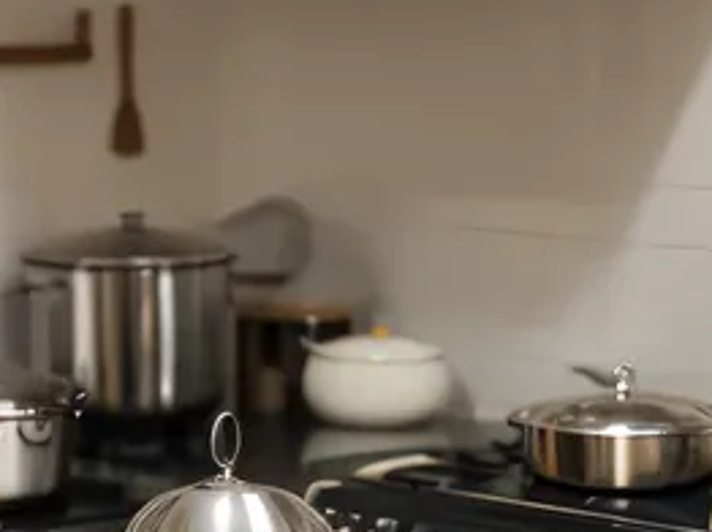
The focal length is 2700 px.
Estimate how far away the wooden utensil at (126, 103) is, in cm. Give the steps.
Endpoints: (127, 4), (127, 158)
Actual size ≈ 26.3 cm
Apparent size = 158 - 4 = 154 px
Depth = focal length · actual size / apparent size = 2700 · 26.3 / 154 = 461.1 cm
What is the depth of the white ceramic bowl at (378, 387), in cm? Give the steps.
Endpoints: (301, 380), (454, 380)
Actual size ≈ 24.7 cm
Apparent size = 454 - 301 = 153 px
Depth = focal length · actual size / apparent size = 2700 · 24.7 / 153 = 435.9 cm
